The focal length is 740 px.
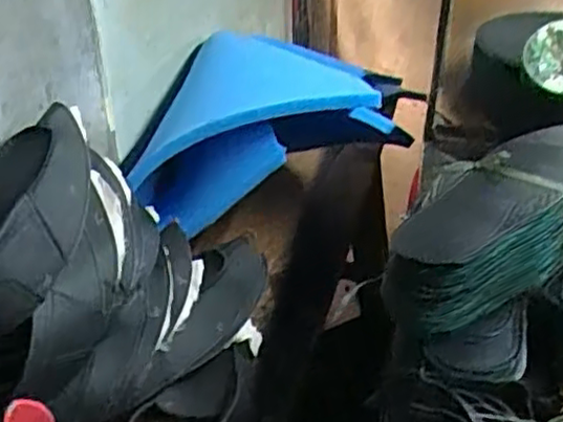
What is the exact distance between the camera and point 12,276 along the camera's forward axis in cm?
67.1

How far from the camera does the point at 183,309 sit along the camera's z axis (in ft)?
2.902

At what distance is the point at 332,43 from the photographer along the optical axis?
9.511 ft

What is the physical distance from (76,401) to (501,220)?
480 mm

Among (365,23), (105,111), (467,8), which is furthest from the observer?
(365,23)

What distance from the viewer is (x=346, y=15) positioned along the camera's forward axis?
104.82 inches

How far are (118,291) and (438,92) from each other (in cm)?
51.2

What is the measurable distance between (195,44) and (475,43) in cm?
55.3

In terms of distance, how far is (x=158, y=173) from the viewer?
97.8 cm

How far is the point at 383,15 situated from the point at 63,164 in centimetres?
205.4

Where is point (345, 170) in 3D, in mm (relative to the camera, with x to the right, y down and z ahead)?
(117, -75, 1346)

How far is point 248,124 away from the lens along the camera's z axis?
0.962m

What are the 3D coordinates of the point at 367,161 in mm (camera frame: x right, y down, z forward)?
(157, -90, 1347)

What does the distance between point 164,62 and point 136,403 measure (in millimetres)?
665

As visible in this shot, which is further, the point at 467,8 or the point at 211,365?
the point at 467,8

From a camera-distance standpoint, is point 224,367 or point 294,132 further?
point 294,132

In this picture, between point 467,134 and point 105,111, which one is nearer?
point 467,134

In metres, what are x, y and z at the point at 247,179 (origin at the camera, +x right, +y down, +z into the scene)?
(-0.044, -0.041, 0.961)

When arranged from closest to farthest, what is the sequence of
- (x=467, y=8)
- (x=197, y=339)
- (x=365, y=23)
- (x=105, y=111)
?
(x=197, y=339) → (x=105, y=111) → (x=467, y=8) → (x=365, y=23)

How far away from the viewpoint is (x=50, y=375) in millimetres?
713

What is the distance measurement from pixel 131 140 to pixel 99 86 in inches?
6.65

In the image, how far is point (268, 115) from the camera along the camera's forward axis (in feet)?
3.143

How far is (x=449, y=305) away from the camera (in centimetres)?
56.4
